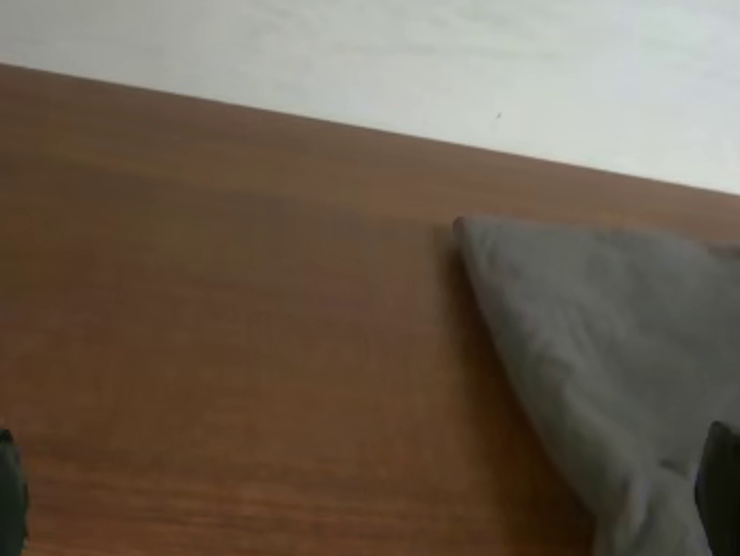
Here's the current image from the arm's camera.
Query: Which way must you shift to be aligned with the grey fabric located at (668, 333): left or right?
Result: right
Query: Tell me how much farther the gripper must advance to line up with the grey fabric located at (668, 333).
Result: 26.0 cm
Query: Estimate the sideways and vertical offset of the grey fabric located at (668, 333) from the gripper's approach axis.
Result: right: 17.4 cm and down: 16.5 cm
